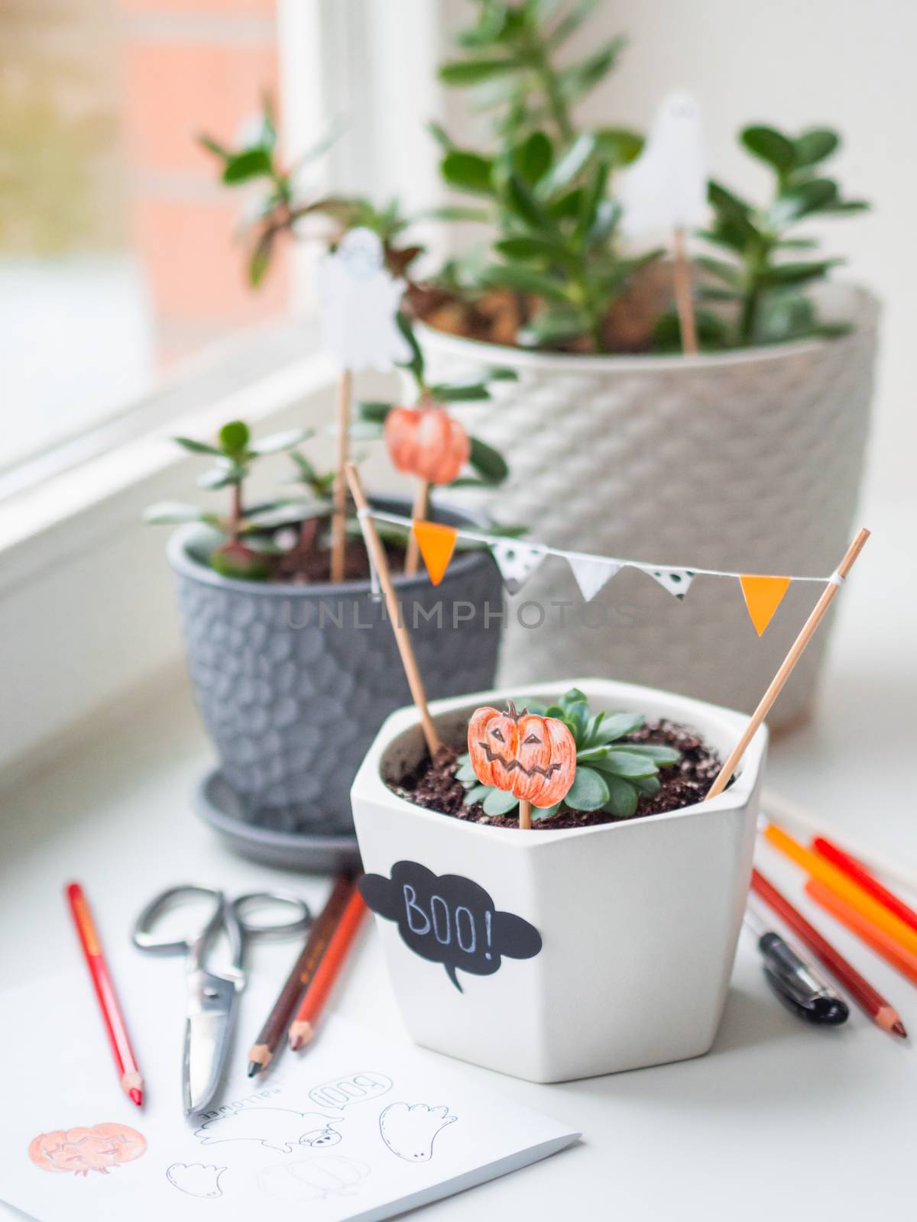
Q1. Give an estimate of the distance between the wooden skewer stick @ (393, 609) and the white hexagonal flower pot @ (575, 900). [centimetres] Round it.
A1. 12 centimeters.

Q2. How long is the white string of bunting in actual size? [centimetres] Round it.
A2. 15 centimeters.

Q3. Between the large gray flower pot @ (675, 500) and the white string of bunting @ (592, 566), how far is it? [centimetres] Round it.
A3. 13 centimeters.

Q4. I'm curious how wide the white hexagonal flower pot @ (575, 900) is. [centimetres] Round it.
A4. 12 centimeters.

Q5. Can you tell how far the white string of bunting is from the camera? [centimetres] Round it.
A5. 64 centimeters.

